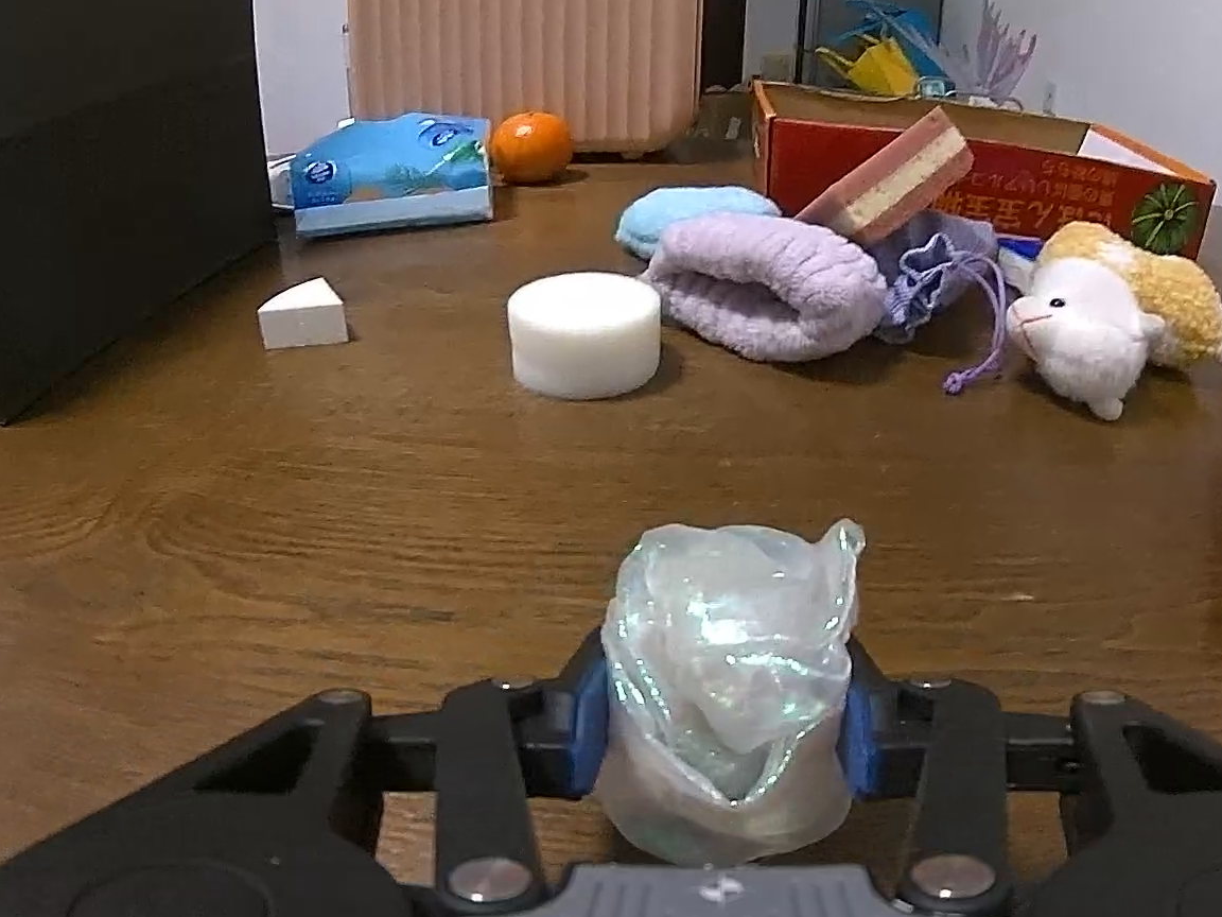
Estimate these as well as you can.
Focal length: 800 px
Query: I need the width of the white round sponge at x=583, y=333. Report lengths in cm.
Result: approximately 5.8 cm
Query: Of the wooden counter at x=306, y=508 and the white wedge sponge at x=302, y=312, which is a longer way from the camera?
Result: the white wedge sponge
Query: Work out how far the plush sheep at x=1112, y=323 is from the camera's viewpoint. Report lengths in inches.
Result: approximately 11.4 in
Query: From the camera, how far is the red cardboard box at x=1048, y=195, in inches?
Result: approximately 18.8 in
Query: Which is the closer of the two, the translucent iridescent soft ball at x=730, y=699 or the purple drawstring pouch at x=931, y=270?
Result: the translucent iridescent soft ball
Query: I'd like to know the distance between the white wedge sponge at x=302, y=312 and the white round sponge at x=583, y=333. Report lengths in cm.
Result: approximately 14.8 cm
